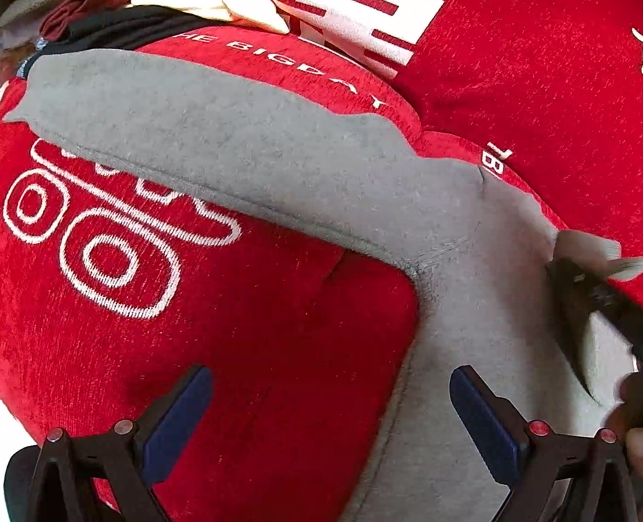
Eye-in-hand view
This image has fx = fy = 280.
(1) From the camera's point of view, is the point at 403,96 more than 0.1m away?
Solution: Yep.
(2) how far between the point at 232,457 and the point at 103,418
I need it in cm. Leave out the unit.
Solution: 6.2
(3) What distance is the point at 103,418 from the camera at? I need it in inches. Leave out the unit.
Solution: 3.3
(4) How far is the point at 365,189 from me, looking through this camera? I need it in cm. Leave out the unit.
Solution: 17.7
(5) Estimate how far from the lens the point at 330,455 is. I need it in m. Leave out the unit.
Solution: 0.108
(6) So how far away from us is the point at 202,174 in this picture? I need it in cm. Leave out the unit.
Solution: 14.4
